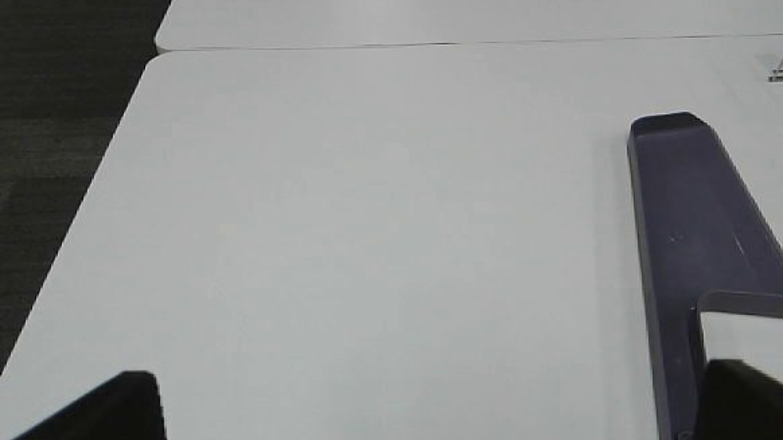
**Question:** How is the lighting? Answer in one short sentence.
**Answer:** The scene is brightly and fairly evenly lit.

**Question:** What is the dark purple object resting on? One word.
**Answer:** Table

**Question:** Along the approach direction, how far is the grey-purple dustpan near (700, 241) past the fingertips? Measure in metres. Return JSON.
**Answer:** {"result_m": 0.359}

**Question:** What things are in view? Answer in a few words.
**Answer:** White tables, dark tray-like object, white dark-rimmed item, gripper fingers, dark floor

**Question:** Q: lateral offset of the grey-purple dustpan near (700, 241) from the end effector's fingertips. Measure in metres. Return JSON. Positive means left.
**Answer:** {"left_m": -0.208}

